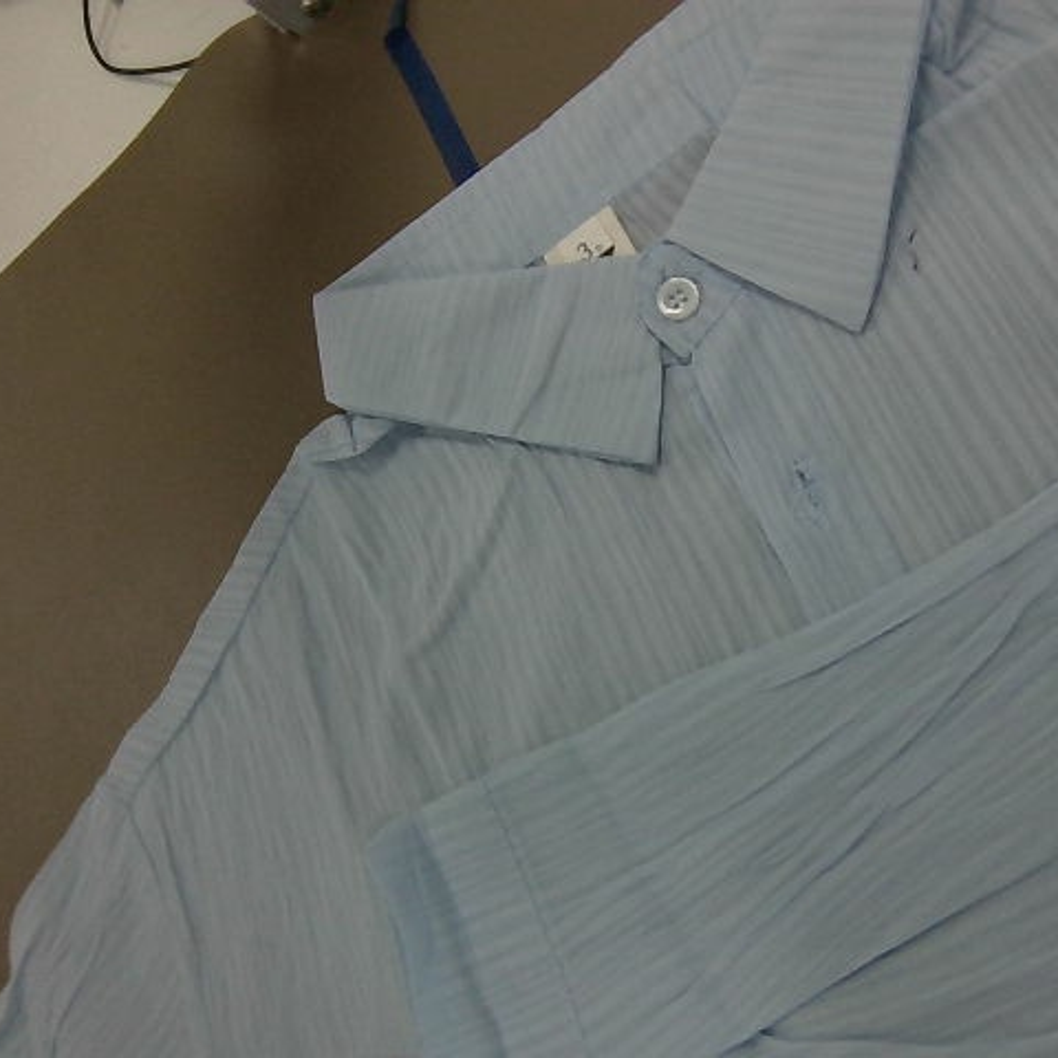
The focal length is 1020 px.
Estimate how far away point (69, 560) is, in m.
0.38
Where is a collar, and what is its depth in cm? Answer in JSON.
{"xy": [450, 336], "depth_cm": 31.6}
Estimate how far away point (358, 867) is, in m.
0.30
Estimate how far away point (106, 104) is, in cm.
59.5
